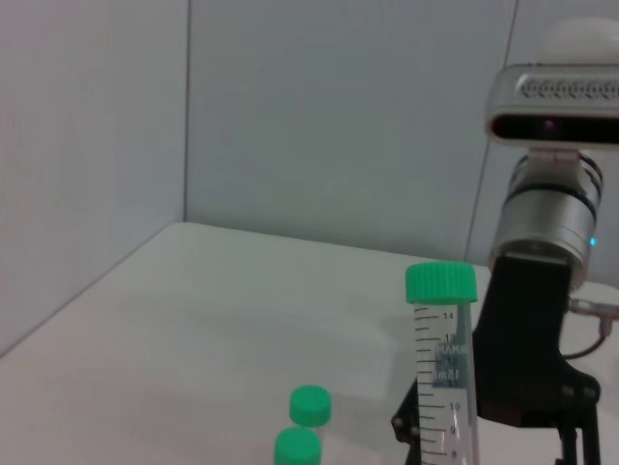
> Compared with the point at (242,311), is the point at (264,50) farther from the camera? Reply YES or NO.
YES
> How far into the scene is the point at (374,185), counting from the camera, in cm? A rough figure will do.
around 83 centimeters
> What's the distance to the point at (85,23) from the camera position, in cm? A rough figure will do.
around 56 centimeters
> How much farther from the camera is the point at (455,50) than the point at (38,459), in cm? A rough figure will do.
around 34 centimeters
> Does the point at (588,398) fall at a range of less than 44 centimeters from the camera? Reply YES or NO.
YES
